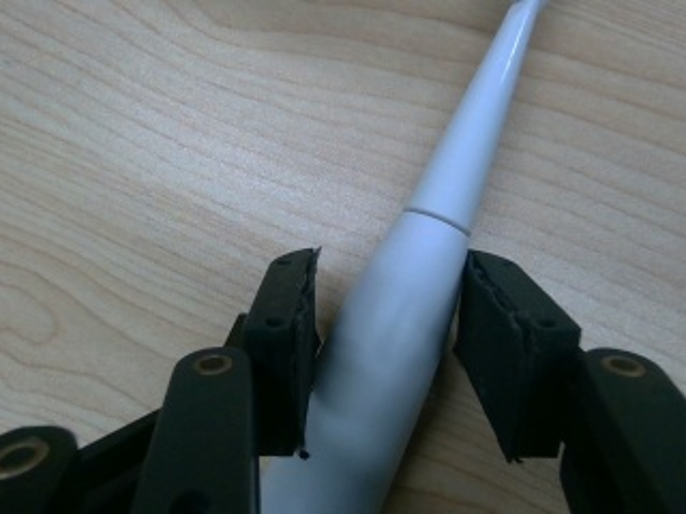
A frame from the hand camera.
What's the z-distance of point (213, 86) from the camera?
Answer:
approximately 5.0in
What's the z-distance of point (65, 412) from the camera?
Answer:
approximately 4.6in
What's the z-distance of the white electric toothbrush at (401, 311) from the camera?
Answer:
approximately 3.3in
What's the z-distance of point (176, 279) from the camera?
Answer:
approximately 4.7in
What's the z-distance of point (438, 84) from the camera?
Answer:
approximately 4.7in
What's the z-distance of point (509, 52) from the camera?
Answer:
approximately 4.4in
